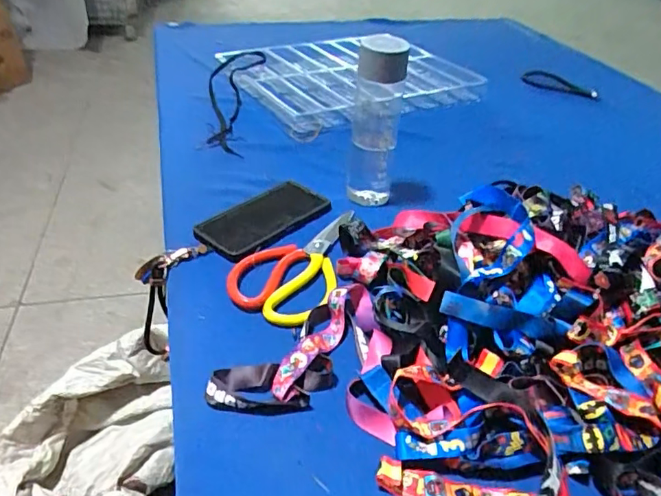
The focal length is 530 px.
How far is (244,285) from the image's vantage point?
554 mm

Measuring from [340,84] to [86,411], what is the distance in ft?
2.522

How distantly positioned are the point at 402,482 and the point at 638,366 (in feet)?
0.725

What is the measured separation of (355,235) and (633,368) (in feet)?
0.939

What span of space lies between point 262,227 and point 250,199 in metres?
0.067

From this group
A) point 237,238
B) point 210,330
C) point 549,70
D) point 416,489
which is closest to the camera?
point 416,489

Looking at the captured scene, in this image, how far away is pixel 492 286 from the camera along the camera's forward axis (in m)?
0.493

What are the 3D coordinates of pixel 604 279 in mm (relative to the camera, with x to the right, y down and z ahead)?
(246, 28, 476)

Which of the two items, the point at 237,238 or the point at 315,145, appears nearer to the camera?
the point at 237,238

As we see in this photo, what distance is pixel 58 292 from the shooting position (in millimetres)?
1604

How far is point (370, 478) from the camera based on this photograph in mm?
382

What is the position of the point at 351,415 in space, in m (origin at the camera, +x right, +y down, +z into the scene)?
(0.016, 0.135, 0.424)

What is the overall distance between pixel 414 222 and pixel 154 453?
0.590 m

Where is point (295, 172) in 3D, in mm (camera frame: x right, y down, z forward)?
(-48, -104, 724)

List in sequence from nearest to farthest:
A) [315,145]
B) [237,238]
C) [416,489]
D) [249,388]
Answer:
[416,489], [249,388], [237,238], [315,145]

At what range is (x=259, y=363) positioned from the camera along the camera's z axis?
1.486 feet

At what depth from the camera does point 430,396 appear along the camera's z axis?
428 mm

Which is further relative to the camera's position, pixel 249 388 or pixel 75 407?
pixel 75 407

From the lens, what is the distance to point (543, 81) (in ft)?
3.735

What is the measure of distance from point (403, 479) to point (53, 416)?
0.735 meters

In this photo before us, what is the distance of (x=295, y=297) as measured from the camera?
54.8 cm

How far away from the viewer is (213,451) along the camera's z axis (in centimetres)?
39.9

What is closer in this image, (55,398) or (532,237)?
(532,237)
